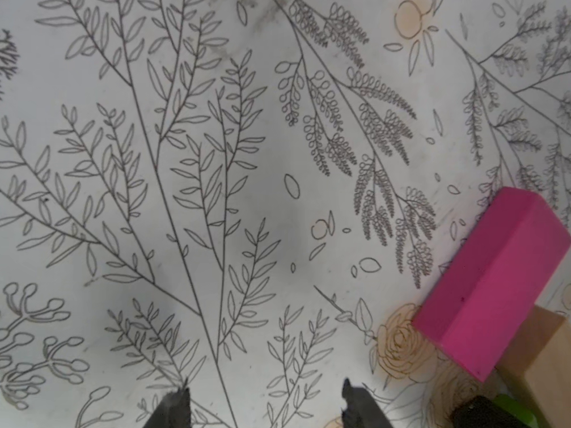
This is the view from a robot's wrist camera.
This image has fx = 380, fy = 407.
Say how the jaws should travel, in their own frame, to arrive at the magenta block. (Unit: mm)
Move 78 mm right, 2 mm up and 40 mm forward.
